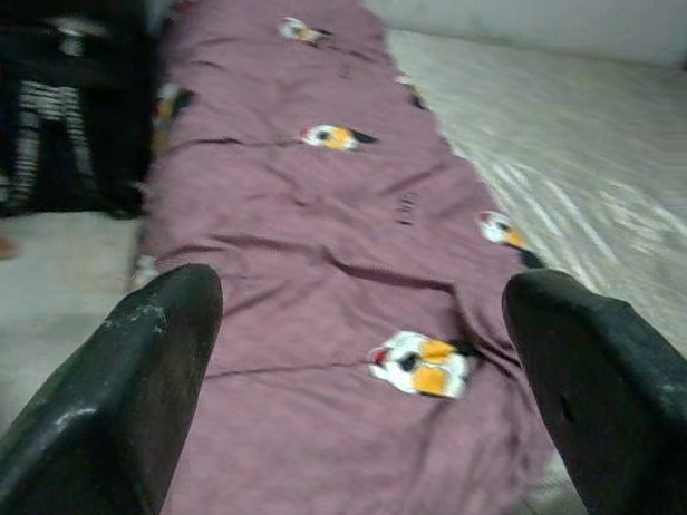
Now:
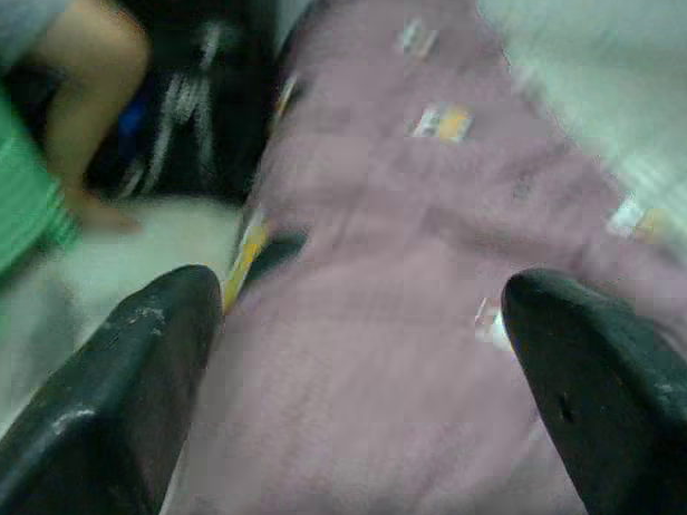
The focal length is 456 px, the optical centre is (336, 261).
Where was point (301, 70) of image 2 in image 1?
[180, 74]
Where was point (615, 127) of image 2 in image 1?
[487, 121]
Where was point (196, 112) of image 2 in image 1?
[65, 119]
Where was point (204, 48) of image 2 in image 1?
[64, 43]
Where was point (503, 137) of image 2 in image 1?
[388, 147]
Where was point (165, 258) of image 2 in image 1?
[52, 281]
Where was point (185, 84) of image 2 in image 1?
[47, 88]
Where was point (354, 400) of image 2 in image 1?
[265, 477]
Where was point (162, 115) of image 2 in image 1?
[24, 124]
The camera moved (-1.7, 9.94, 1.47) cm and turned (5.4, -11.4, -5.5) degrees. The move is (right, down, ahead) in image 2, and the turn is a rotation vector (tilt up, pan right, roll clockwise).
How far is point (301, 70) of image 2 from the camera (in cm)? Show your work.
In image 1: (180, 74)
Lens distortion: small
Without the rotation = (180, 74) rotated by (-5.4, 11.4, 5.5) degrees = (294, 120)
Disparity in y = 120 - 70 = 50 px
Pixels from centre = 120 - 261 = -141 px
Depth = (focal length · move down - pixels from centre · move ahead) / disparity = (456 · 9.94 - (-141) · 1.47) / 50 = (4532.64 - (-207.27)) / 50 = 4739.91 / 50 = 94.8 cm
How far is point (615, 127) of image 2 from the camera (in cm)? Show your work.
In image 1: (487, 121)
Lens distortion: small
Without the rotation = (487, 121) rotated by (-5.4, 11.4, 5.5) degrees = (603, 177)
Disparity in y = 177 - 127 = 50 px
Pixels from centre = 177 - 261 = -84 px
Depth = (focal length · move down - pixels from centre · move ahead) / disparity = (456 · 9.94 - (-84) · 1.47) / 50 = (4532.64 - (-123.48)) / 50 = 4656.12 / 50 = 93.1 cm
